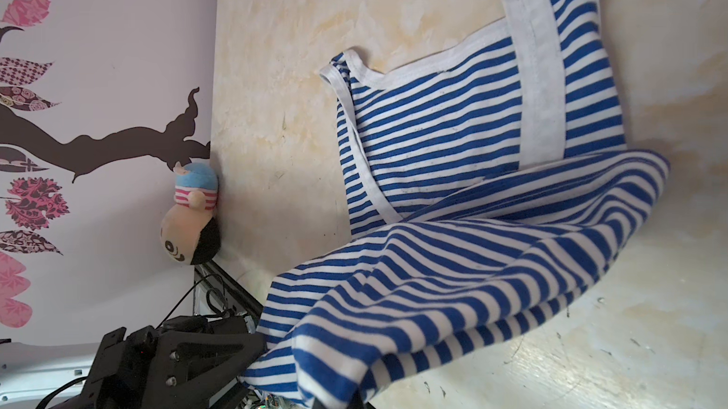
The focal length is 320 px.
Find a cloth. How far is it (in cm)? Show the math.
Position in the image: (502, 195)
Endpoints: (266, 303), (612, 76)
Span in pixels = sqrt((612 - 266)^2 + (303 - 76)^2) = 414 px
Actual span ≈ 27.5 cm
Distance = focal length * actual span / span in pixels = 320 * 27.5 / 414 = 21.3 cm
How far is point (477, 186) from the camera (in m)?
0.21
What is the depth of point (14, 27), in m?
0.49
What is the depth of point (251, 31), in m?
0.49
